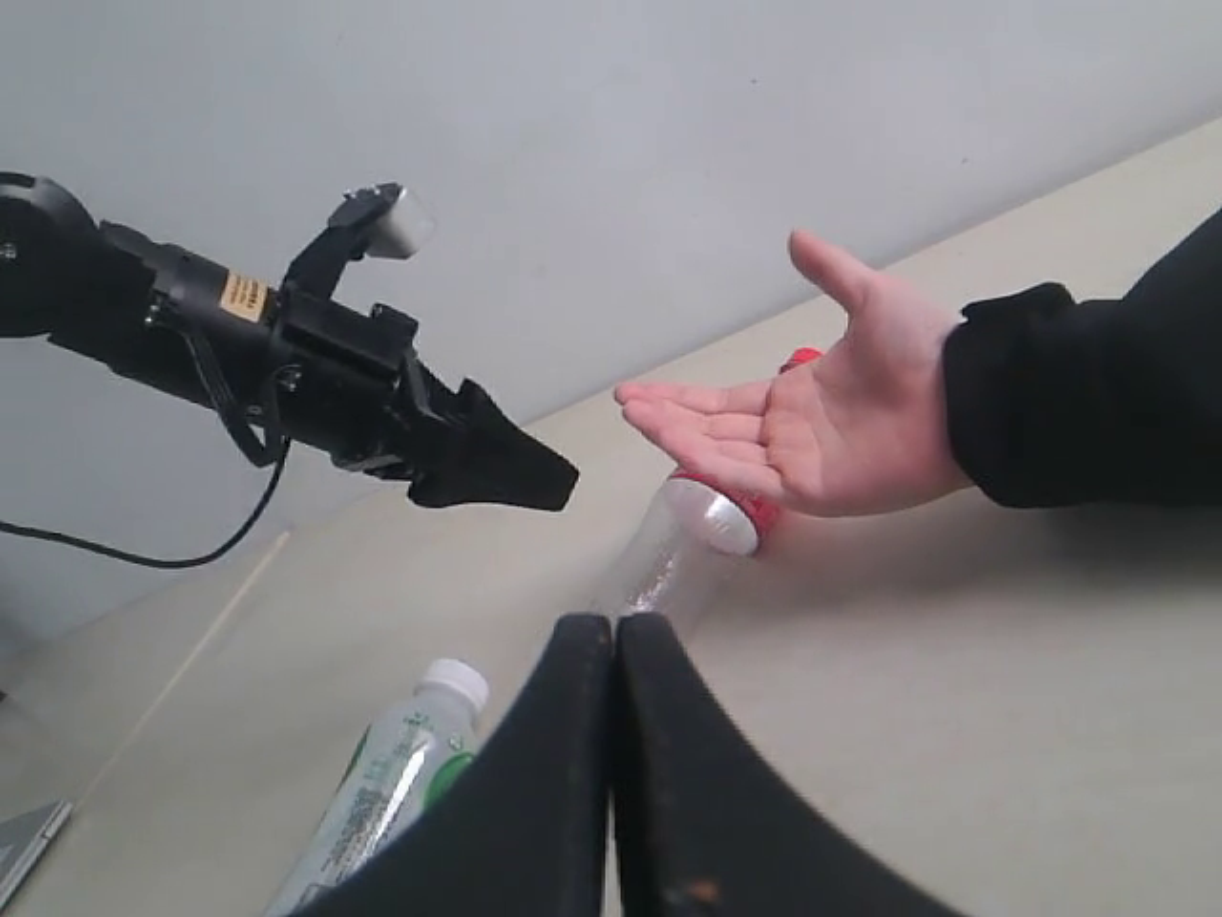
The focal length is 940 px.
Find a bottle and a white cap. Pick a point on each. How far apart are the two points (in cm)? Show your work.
Bottle: pixel (697, 530), depth ≈ 50.0 cm
White cap: pixel (447, 673), depth ≈ 53.6 cm
Gap in the image plane ≈ 16.3 cm
Depth gap = 53.6 − 50.0 = 3.6 cm
Straight-line distance = √(gap in the image plane² + depth gap²) = √(16.3² + 3.6²) = 16.7 cm
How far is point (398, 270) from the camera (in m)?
0.823
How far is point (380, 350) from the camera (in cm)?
40.3
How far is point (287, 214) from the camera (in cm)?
81.3
